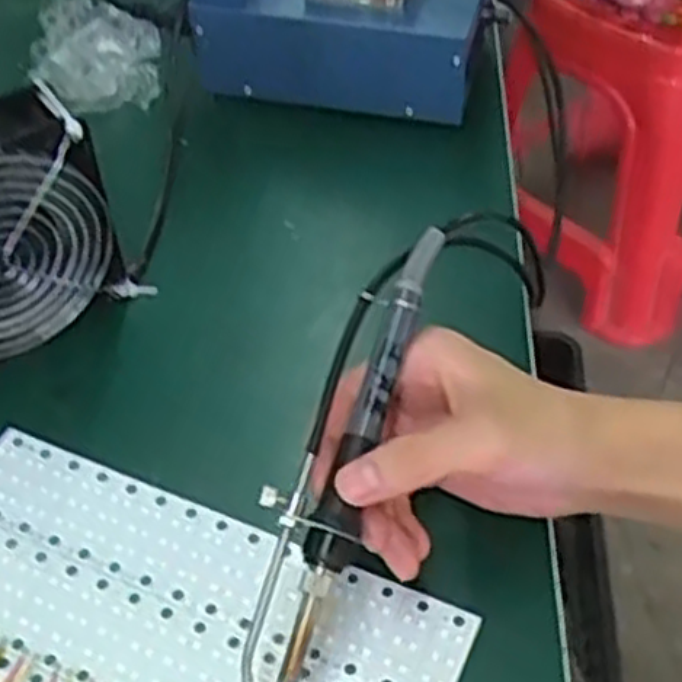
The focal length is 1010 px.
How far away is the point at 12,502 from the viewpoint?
460mm

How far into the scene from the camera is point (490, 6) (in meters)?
0.66

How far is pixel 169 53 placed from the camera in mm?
680

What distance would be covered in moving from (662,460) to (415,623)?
0.395 ft

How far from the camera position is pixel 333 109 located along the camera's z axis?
65.9 centimetres

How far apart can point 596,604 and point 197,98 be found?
30.41 inches

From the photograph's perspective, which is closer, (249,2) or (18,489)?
(18,489)

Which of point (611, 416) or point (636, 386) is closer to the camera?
point (611, 416)

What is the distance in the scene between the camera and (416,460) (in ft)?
1.25

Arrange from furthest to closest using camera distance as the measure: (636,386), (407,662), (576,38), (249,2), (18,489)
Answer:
1. (636,386)
2. (576,38)
3. (249,2)
4. (18,489)
5. (407,662)

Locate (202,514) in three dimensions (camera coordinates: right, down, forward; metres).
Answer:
(-0.062, 0.077, 0.451)

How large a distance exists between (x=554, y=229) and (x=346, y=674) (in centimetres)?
111.1

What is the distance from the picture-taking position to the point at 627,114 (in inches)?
53.70

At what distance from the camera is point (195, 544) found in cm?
44.1

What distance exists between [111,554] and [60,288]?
0.476 ft

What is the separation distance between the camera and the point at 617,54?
1.29m

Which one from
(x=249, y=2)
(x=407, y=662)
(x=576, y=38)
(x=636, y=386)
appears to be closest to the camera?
(x=407, y=662)

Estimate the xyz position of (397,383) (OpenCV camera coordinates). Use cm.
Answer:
(2.3, 1.7, 41.2)

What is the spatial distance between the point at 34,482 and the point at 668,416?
0.28 metres

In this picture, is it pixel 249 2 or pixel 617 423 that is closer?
pixel 617 423

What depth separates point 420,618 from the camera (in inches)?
16.28

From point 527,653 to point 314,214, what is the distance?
11.39 inches

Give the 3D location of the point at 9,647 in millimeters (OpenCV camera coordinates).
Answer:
(-134, 124, 412)
